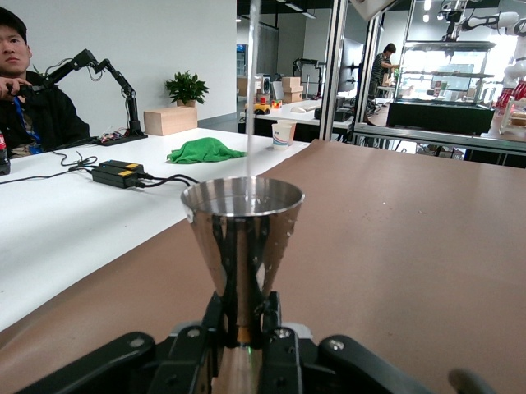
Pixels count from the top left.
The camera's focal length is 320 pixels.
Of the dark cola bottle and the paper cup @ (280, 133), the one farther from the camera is the paper cup.
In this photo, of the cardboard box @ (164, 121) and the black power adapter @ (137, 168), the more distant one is the cardboard box.
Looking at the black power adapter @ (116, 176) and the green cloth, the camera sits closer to the black power adapter.
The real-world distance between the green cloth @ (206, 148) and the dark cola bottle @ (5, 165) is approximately 51.0 cm.
